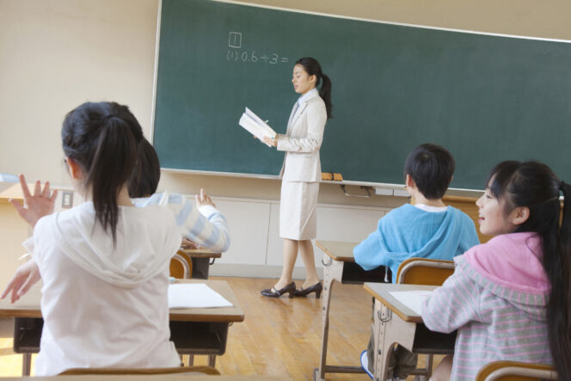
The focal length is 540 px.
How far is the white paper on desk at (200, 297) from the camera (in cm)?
153.1
